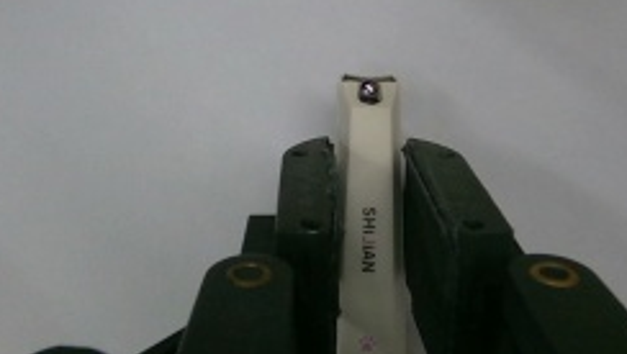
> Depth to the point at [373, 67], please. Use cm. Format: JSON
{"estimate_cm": 13.2}
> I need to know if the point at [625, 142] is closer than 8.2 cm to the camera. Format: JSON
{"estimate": false}
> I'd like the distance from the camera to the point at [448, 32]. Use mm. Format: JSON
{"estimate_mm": 133}
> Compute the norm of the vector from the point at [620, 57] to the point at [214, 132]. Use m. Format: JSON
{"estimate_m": 0.096}
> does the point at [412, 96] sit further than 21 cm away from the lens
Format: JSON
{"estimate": false}
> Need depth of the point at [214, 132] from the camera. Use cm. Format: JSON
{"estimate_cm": 13.2}
